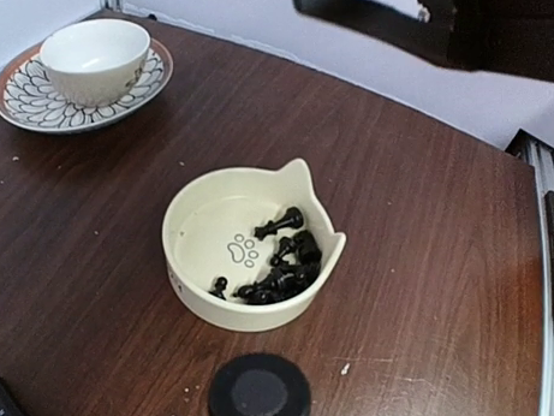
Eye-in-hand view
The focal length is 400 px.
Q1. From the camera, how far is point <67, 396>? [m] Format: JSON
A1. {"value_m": 0.224}

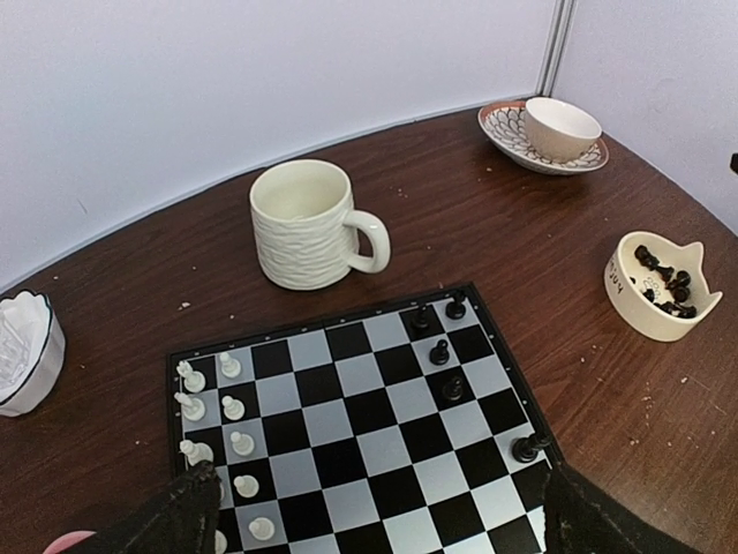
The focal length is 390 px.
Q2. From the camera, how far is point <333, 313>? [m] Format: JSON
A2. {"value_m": 0.348}

